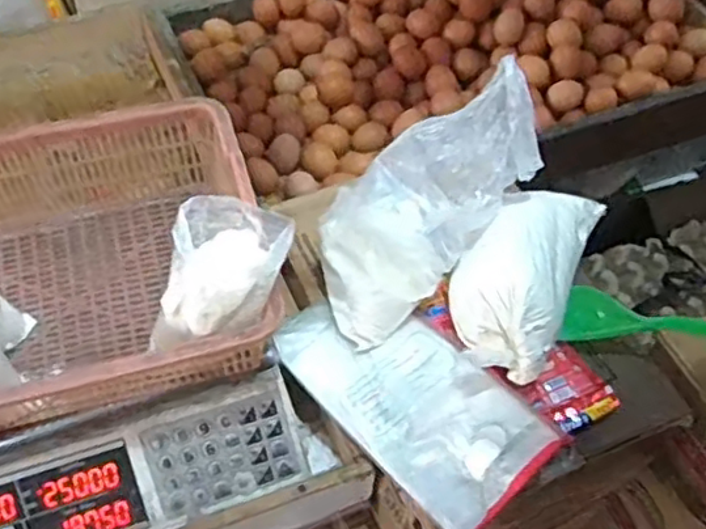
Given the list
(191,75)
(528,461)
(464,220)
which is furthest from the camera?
(191,75)

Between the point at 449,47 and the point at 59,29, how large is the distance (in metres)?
0.518

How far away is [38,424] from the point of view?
0.610m

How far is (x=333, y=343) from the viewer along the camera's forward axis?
70.5 cm

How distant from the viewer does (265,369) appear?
654 millimetres

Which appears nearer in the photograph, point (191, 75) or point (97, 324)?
point (97, 324)

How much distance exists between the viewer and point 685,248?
1298mm

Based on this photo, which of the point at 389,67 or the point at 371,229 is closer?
the point at 371,229

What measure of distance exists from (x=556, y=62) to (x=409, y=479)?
2.040 ft

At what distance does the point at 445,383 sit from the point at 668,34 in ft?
2.130

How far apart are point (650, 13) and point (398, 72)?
0.354 m

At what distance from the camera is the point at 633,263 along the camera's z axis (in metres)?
1.275

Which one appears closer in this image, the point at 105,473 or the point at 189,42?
the point at 105,473

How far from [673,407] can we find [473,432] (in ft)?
0.656

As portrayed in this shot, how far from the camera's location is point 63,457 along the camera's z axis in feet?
2.037

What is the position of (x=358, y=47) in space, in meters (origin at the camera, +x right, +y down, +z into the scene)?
(0.006, -0.291, 1.064)

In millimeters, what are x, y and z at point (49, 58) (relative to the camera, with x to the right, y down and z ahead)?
(-406, -273, 1037)

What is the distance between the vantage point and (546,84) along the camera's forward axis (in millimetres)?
1015

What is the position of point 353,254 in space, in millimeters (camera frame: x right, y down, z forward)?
(0, -8, 687)

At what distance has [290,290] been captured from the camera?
75.8cm

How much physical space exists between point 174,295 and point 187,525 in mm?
202

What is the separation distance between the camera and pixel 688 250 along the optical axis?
1.294 meters

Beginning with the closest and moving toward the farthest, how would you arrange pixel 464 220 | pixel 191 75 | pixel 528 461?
pixel 528 461 < pixel 464 220 < pixel 191 75
